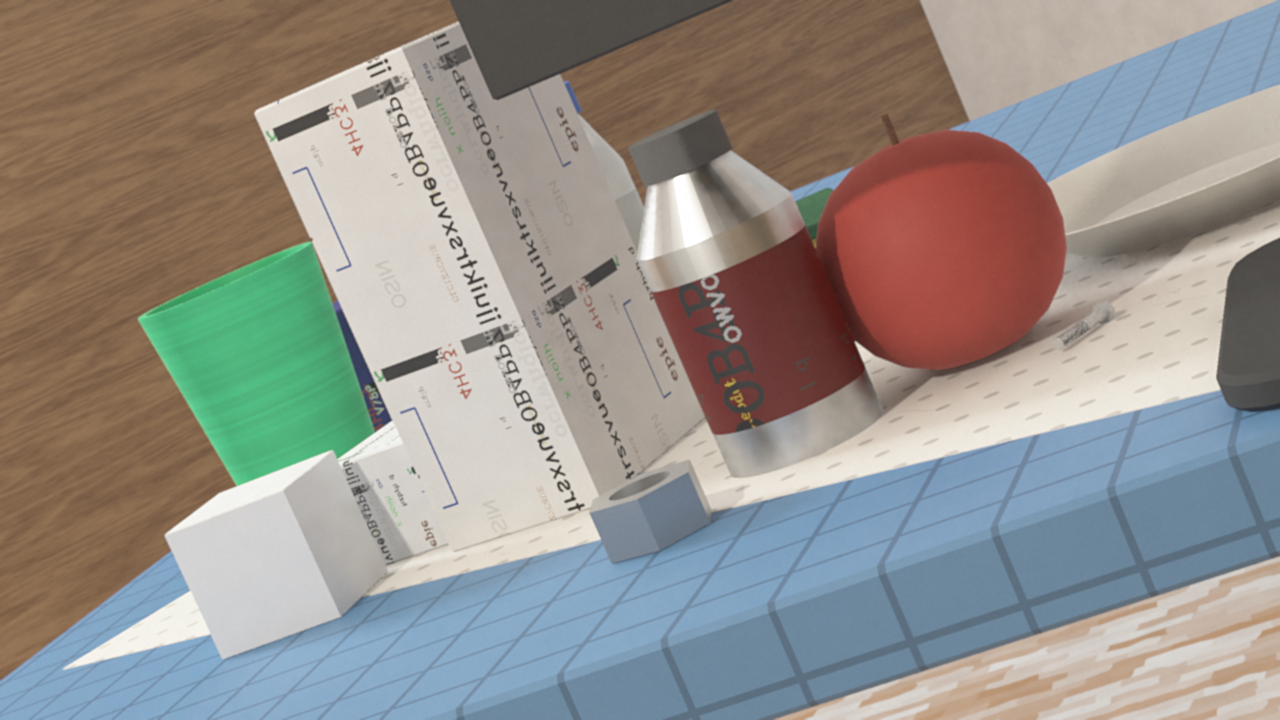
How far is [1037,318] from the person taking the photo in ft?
2.91

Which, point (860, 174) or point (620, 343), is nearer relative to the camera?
point (860, 174)

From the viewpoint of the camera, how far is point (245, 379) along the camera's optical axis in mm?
1080

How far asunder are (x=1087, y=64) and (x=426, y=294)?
4271 mm

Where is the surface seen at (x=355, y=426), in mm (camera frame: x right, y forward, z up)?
(-112, 1102, -26)

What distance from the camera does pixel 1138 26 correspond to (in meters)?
4.97

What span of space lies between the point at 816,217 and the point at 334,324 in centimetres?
21.3

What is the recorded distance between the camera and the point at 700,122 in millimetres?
863

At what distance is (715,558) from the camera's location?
788 millimetres

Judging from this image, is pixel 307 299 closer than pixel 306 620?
No

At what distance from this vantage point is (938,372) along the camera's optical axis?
2.984 ft

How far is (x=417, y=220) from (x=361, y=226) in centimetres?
2.2

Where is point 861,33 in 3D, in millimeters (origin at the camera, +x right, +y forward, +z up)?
(408, 5174, 601)

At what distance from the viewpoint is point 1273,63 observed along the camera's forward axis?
1.28m

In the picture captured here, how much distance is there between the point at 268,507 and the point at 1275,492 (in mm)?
379

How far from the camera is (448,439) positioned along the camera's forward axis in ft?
3.11

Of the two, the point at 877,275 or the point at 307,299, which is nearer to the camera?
the point at 877,275
